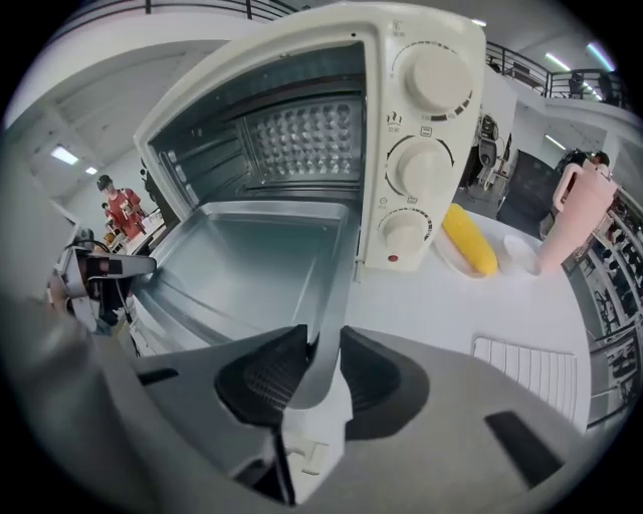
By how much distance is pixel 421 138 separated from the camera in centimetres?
7.8

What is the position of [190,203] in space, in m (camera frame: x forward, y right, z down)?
(0.227, -0.256, -0.092)

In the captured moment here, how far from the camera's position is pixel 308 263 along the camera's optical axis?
0.161 metres

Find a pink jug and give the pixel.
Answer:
[568, 216]

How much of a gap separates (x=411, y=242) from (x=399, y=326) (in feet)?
0.354

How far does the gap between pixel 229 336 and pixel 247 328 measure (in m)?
0.023

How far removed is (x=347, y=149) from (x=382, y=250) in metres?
0.270

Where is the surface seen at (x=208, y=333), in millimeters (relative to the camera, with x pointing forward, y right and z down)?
(129, -125, 91)

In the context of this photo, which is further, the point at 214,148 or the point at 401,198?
the point at 214,148

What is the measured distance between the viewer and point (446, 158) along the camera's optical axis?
7.9 cm

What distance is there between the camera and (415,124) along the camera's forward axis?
73 mm

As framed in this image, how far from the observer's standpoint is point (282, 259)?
0.557 ft

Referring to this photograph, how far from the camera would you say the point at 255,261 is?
172mm

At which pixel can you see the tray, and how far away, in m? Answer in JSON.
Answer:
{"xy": [251, 262], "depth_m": 0.172}

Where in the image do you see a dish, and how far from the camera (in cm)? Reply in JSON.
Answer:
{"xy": [454, 258], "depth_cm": 21.1}

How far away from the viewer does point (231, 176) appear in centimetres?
31.4

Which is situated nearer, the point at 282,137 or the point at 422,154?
the point at 422,154

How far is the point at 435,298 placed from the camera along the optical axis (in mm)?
182

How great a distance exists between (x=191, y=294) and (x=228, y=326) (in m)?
0.074

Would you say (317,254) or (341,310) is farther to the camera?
(317,254)
